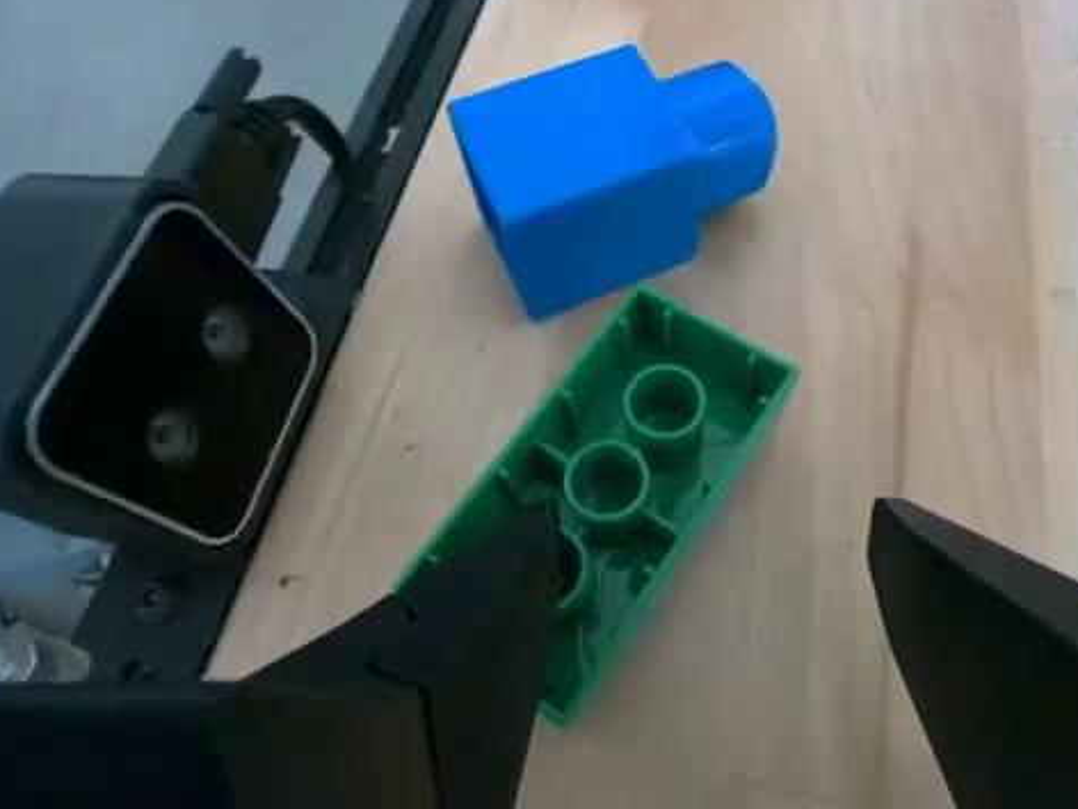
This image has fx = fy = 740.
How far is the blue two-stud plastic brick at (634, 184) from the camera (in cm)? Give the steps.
Physical size: about 4.1 cm
Opposite edges: (592, 57), (662, 270)
Size in pixels = sqrt((662 - 592)^2 + (270 - 57)^2) = 224 px
Depth = focal length * physical size / size in pixels = 740 * 4.1 / 224 = 13.5 cm
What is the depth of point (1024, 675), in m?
0.069
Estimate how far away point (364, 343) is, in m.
0.147
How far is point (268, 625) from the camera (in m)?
0.124
